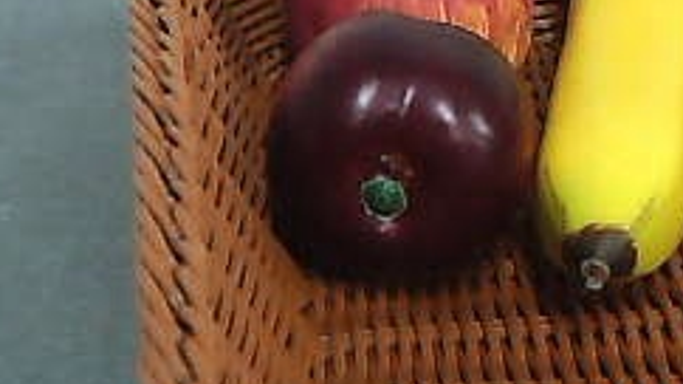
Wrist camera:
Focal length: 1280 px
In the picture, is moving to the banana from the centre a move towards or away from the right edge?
towards
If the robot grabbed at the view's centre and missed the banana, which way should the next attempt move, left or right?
right
